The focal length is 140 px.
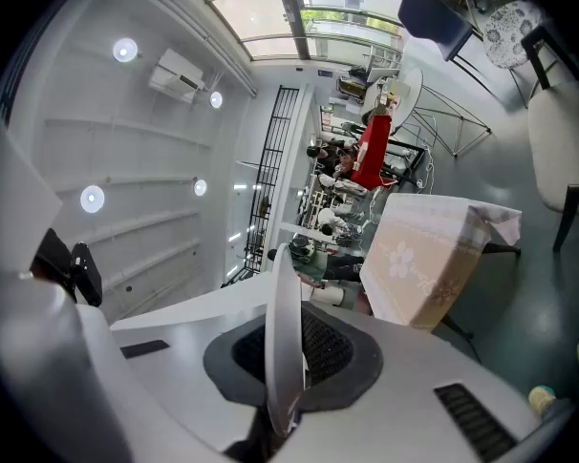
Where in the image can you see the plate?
(285, 326)

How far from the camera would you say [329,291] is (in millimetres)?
2583

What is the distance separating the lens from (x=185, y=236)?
4.297m

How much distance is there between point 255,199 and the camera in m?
4.712

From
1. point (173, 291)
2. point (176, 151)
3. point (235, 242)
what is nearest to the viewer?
point (176, 151)

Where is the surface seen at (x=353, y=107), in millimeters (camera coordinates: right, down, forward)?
(1718, -3422, 3015)

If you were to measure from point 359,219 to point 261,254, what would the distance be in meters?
3.368

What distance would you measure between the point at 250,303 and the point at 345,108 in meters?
5.460

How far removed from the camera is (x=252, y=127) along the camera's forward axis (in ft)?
12.745

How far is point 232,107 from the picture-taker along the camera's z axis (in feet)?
11.810

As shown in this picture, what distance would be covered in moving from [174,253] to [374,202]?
217.44 inches

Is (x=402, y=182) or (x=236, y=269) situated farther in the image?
(x=236, y=269)

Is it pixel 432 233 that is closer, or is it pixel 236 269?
pixel 432 233

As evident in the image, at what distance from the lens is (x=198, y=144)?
359.1 cm

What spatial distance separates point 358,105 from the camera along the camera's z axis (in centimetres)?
286.6

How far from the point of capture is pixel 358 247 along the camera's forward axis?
2637mm

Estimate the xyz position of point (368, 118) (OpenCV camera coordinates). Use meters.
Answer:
(1.779, -2.613, 2.555)

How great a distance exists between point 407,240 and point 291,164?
3863 millimetres
